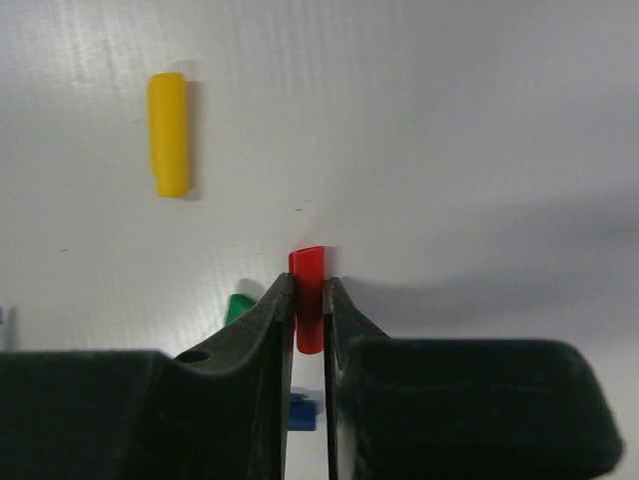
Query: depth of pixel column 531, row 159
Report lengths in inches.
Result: 5.5
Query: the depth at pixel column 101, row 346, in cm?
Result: 16.3
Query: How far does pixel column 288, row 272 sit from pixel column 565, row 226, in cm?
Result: 10.6
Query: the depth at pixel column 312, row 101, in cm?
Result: 13.7
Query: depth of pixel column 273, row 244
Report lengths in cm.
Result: 15.0
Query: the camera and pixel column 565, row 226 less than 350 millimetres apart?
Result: Yes.
